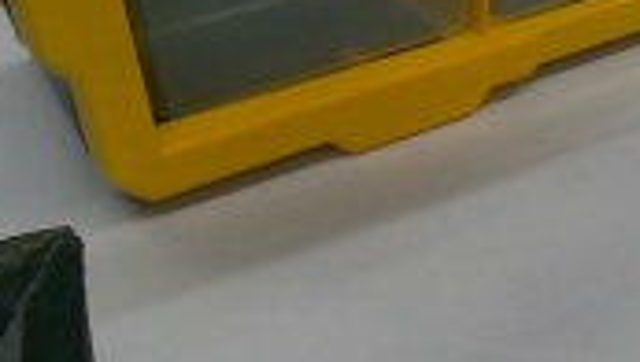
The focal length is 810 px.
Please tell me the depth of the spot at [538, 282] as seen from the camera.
21.3cm
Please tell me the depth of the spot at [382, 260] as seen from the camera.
22.7cm
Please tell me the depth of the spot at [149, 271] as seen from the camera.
23.2cm
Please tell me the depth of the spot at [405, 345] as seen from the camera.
19.9cm
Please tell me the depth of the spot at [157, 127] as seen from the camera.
24.8cm
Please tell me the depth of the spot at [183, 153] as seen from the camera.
24.3cm
